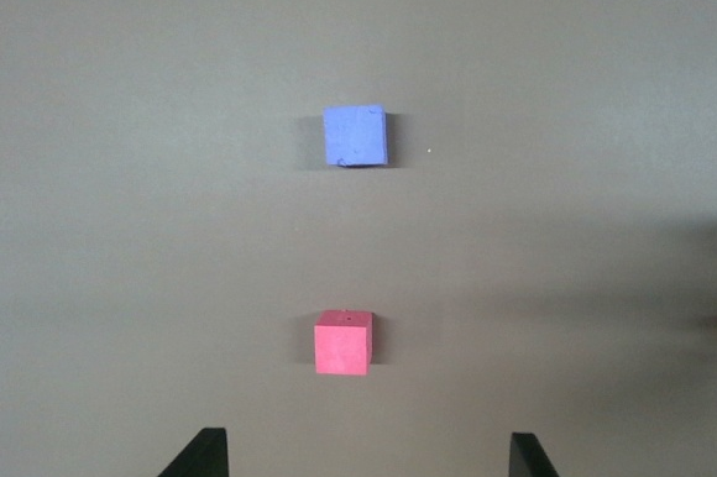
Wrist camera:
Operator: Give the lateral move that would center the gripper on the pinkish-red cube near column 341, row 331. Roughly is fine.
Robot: left: 6 cm
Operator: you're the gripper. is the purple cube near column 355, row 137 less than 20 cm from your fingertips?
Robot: no
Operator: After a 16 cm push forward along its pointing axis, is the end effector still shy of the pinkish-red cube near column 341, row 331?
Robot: yes
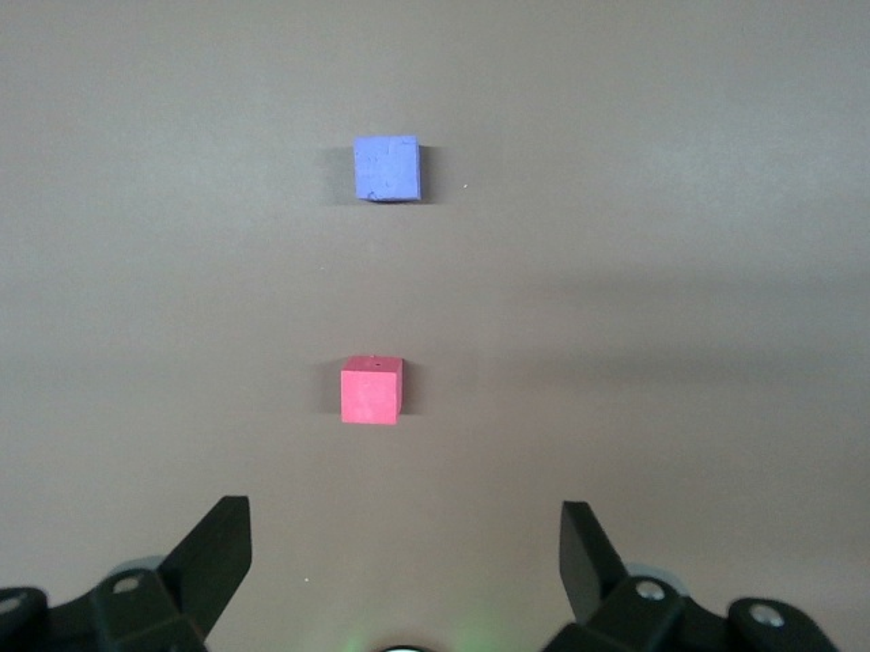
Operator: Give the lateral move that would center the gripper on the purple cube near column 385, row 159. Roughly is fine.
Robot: left: 4 cm
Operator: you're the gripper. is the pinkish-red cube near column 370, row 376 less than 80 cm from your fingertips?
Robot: yes
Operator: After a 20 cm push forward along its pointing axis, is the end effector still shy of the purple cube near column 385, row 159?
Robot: yes
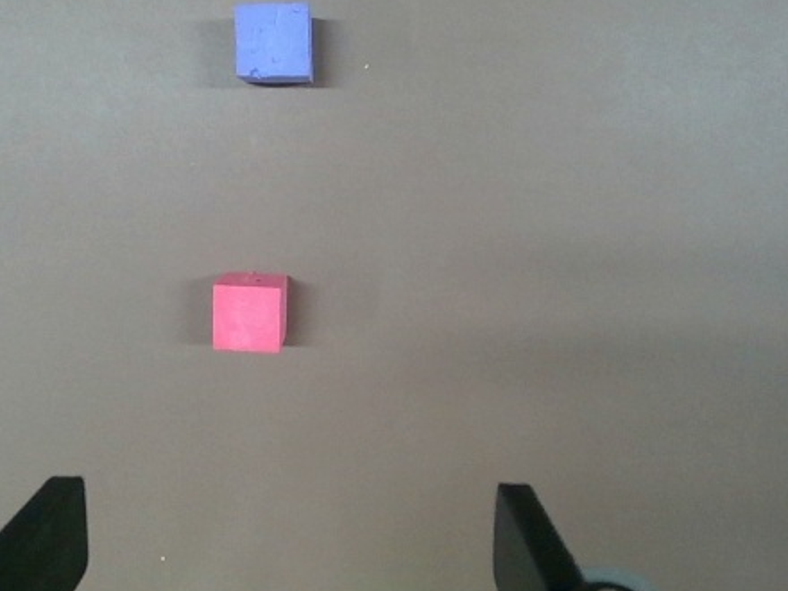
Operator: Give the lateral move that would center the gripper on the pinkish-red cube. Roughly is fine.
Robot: left: 7 cm
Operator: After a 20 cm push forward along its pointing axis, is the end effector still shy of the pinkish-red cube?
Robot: yes
